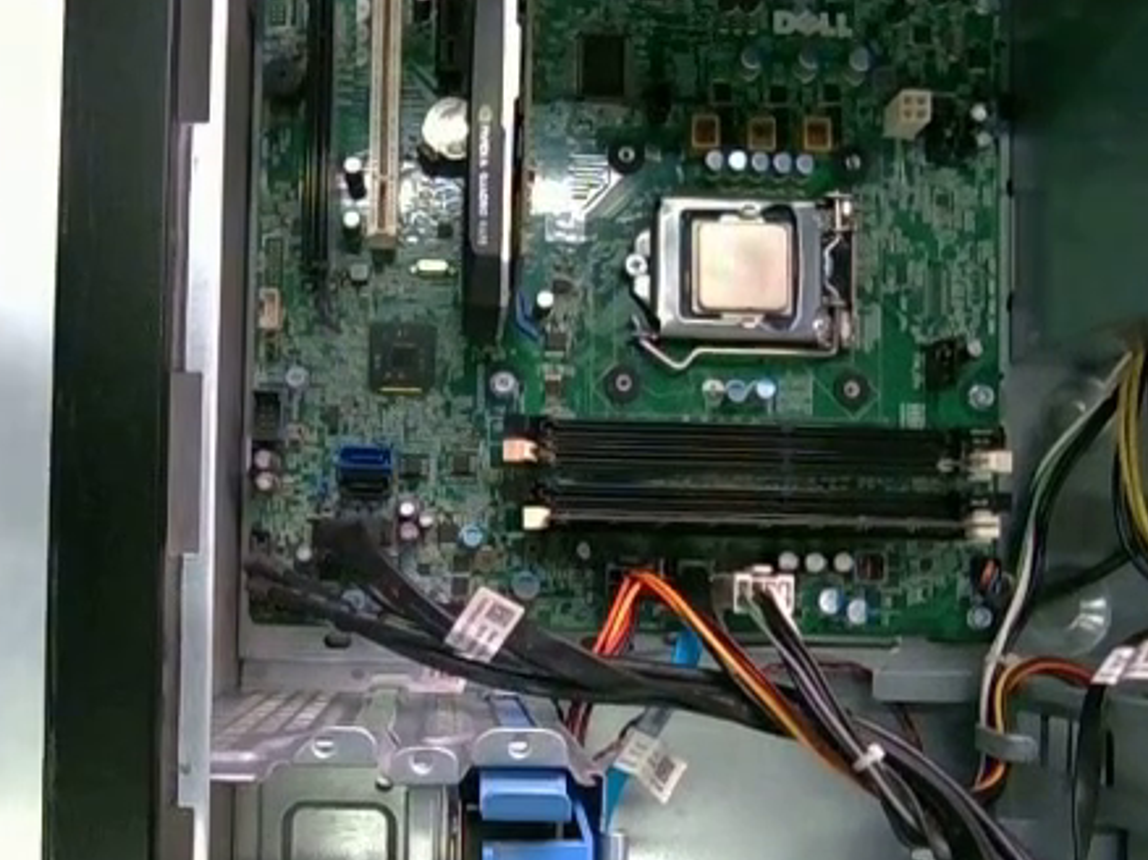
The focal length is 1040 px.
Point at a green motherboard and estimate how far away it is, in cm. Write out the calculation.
Pixel: (708, 69)
Edge pixels: (255, 266), (999, 282)
Span in pixels = √((999 − 255)² + (282 − 266)²) = 744 px
True span ≈ 24.3 cm
Depth = focal length × true span ÷ span in pixels = 1040 × 24.3 ÷ 744 = 34.0 cm
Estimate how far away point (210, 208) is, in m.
0.184
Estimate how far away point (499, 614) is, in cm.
26.1
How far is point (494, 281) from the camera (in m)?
0.267
